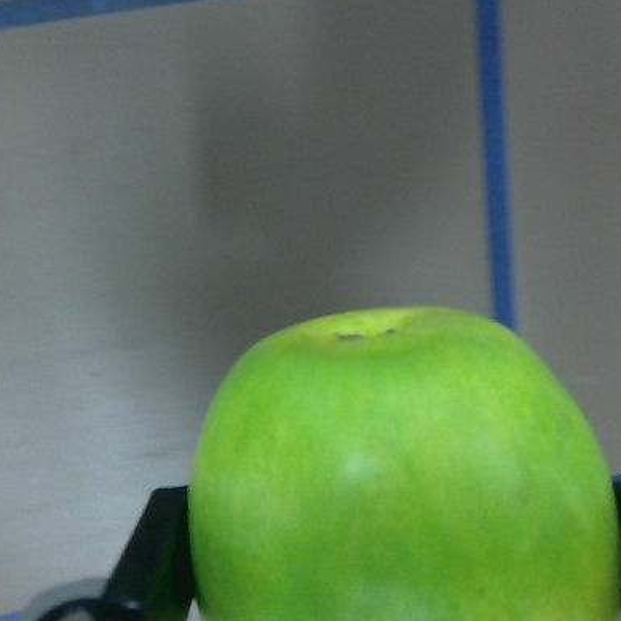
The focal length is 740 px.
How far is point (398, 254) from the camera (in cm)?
29.8
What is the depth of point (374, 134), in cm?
28.6
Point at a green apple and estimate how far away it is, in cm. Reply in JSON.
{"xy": [396, 468], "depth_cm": 13.7}
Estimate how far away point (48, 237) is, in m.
0.276
